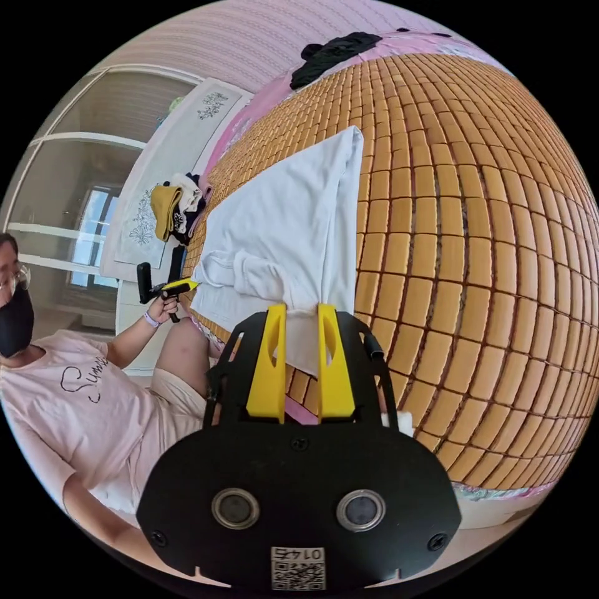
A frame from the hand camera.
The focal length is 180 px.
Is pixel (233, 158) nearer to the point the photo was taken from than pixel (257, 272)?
no
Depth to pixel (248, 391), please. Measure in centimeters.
6 cm
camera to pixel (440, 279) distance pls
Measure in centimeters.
11 cm
